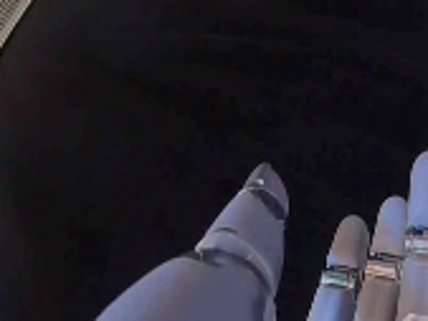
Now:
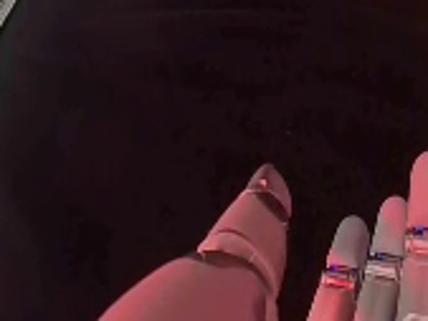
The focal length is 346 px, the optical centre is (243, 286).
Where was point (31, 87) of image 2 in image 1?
[36, 99]
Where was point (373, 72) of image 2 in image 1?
[377, 111]
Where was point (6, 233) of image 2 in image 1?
[4, 246]
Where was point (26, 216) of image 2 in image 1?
[25, 230]
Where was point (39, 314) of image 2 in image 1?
out of view
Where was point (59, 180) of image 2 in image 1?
[59, 198]
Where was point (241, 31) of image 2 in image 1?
[248, 61]
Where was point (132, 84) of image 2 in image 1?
[137, 107]
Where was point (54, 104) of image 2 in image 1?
[58, 120]
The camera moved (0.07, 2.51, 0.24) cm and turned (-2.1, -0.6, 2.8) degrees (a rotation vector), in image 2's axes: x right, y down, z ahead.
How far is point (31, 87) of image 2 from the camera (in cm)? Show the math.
Same point in image 1: (36, 99)
Lens distortion: too large to triangulate
Depth ≈ 76.7 cm
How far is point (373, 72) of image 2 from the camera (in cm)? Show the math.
Same point in image 1: (377, 111)
Lens distortion: too large to triangulate
Depth ≈ 57.5 cm
